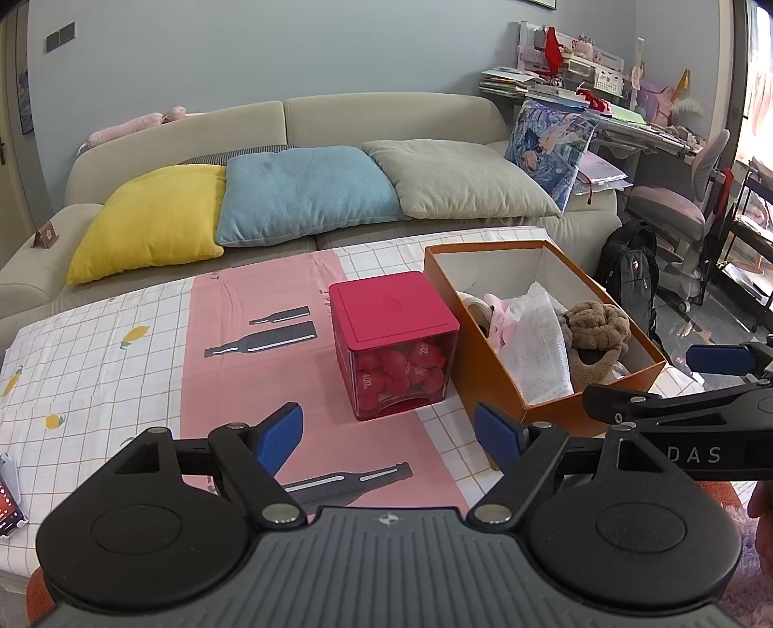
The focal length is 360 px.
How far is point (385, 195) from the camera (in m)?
0.79
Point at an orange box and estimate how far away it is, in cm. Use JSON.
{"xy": [503, 269], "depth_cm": 56.1}
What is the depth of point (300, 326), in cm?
54.8
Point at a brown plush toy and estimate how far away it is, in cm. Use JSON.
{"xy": [599, 328], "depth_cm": 36.6}
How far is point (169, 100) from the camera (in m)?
1.10
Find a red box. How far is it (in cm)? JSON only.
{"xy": [395, 332], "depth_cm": 36.1}
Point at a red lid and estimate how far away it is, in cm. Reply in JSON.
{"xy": [385, 310], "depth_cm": 38.7}
